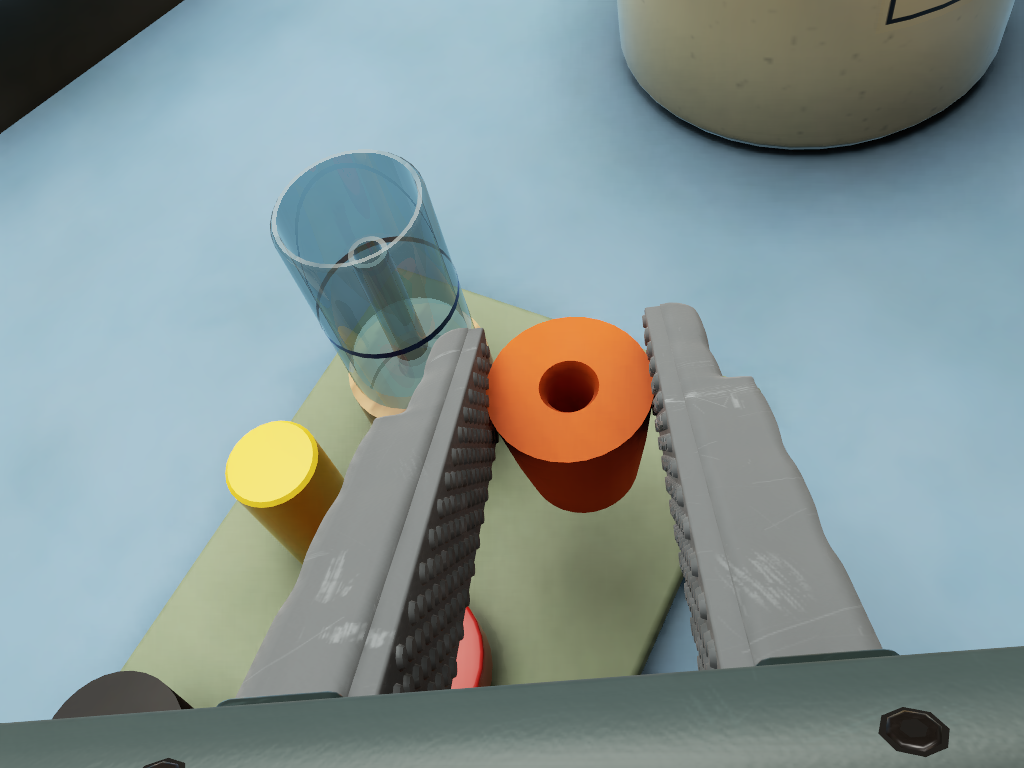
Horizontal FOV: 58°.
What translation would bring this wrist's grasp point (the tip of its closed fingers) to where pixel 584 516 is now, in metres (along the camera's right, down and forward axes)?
(0.007, 0.041, 0.051)

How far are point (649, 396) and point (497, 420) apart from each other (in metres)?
0.032

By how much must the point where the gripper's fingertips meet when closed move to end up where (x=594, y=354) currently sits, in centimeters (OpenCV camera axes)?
(0.5, -0.2, -1.0)

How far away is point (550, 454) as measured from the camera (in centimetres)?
18.7

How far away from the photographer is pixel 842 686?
2.86 inches

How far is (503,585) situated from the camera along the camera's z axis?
0.252 metres

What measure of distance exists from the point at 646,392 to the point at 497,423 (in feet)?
0.103

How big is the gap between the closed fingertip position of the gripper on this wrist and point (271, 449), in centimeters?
7.9

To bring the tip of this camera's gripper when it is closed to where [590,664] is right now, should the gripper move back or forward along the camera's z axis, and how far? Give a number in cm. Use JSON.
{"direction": "forward", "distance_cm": 2.9}

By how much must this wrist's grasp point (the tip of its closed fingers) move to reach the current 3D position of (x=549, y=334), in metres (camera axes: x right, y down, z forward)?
(-0.005, -0.007, -0.006)

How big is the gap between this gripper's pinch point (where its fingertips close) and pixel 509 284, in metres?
0.112

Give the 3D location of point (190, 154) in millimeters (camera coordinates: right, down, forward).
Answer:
(-131, -93, 376)

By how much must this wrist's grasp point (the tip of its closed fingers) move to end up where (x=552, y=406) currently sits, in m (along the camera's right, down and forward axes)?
(-0.004, 0.009, -0.002)

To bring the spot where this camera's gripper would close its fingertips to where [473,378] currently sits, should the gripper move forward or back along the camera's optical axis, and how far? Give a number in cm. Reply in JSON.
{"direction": "back", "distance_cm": 2.5}

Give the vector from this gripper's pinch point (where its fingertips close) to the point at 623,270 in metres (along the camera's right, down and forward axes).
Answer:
(0.024, -0.034, 0.103)

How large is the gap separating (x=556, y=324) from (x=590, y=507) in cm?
4.4

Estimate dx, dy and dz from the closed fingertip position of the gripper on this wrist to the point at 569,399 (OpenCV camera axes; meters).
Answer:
(0.000, 0.007, 0.001)

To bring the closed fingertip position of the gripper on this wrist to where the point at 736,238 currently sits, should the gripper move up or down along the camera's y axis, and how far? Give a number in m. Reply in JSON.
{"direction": "up", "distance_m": 0.045}

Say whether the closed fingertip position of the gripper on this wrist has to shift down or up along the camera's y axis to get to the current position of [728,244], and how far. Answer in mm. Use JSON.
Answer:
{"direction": "up", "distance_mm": 43}

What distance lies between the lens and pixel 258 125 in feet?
1.243
